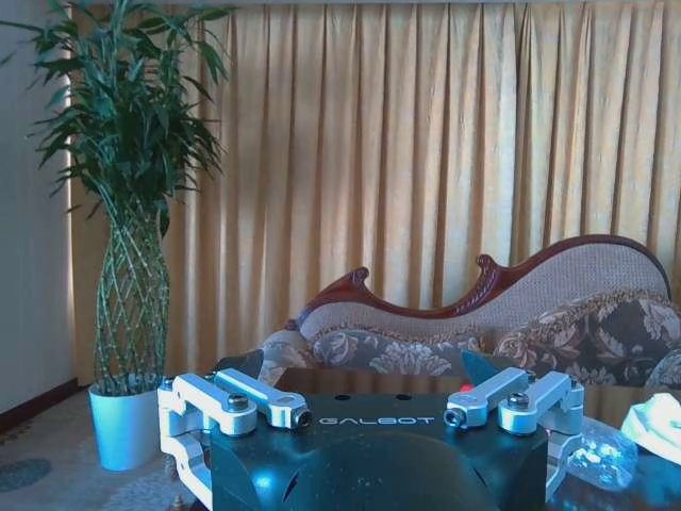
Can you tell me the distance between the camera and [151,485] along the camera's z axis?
171.0cm

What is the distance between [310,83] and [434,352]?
1679 mm

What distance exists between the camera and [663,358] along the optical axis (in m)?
1.503

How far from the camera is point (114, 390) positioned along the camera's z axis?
184.5cm

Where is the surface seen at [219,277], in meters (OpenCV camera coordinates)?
(-0.738, 0.098, 2.513)

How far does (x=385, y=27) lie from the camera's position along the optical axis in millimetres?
2373

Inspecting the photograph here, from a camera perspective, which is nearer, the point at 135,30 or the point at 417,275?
the point at 135,30

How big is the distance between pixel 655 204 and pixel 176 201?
9.002 feet

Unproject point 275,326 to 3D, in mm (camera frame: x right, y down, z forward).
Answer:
(-410, 396, 2543)

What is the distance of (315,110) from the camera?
2434 millimetres

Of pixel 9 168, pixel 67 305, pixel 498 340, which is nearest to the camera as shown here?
pixel 498 340

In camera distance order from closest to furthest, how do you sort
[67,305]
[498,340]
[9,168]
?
[498,340], [9,168], [67,305]

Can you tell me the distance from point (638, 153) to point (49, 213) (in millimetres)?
3365

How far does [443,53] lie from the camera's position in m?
2.359

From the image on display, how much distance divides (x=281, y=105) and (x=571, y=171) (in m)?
1.712

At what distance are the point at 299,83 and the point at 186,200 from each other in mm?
961

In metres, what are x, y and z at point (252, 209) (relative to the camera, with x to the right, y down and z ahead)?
(-0.537, -0.309, 2.503)

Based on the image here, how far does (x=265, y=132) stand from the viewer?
96.92 inches

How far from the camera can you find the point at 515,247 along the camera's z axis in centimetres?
239.4

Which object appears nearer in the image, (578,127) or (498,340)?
(498,340)

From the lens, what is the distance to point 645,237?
232.5 centimetres

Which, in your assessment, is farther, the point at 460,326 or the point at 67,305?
the point at 67,305

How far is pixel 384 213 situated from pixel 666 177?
5.212 ft
